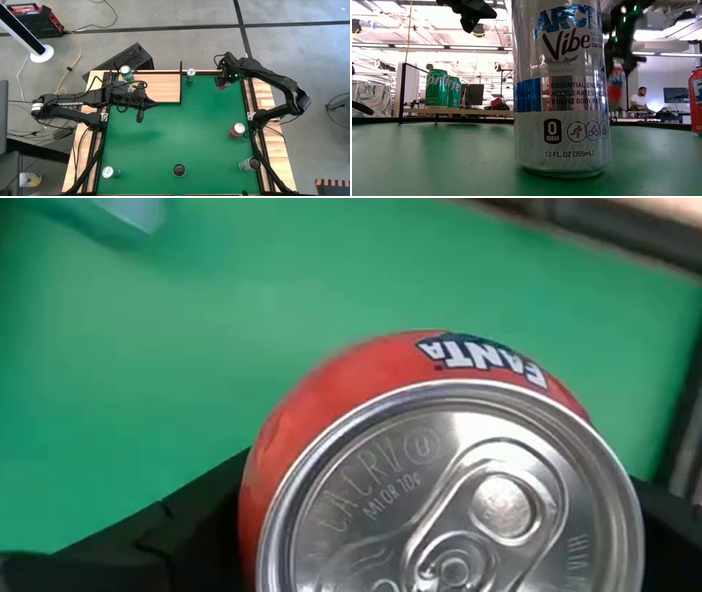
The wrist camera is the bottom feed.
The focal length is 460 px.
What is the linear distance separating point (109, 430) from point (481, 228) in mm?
232

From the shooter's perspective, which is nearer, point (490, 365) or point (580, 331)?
point (490, 365)

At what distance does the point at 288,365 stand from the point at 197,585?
18.7 centimetres

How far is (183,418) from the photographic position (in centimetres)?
25.8

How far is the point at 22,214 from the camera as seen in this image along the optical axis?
0.266m

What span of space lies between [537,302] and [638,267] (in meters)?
0.057

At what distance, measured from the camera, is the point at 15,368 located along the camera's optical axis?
0.875ft

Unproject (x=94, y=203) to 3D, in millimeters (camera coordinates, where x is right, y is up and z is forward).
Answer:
(-123, 92, 223)

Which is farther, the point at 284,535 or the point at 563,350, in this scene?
the point at 563,350

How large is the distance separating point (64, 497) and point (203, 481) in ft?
0.745

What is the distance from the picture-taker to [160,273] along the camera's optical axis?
0.259 m

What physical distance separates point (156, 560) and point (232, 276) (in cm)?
21.8

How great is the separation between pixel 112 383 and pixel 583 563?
26.1cm

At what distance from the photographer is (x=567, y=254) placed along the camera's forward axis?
238 mm

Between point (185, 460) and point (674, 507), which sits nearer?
point (674, 507)

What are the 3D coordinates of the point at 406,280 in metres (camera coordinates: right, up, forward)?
(0.030, 0.061, 0.246)

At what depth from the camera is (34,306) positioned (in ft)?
0.871

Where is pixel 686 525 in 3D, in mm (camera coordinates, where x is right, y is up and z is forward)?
(50, -19, 66)

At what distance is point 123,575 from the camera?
5.4 cm

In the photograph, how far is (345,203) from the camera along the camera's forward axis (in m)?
0.249

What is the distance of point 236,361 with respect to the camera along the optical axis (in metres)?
0.255
